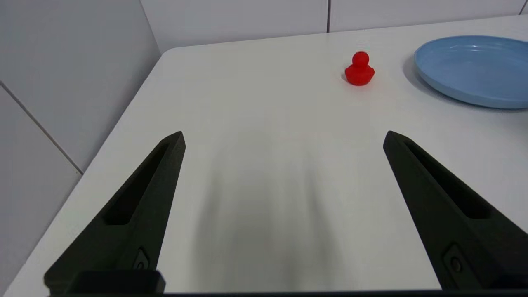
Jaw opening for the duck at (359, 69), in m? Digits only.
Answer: 0.039
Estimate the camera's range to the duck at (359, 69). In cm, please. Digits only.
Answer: 41.2
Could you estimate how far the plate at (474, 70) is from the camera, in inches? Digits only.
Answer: 16.4
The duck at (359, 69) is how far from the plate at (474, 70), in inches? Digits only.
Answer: 7.2
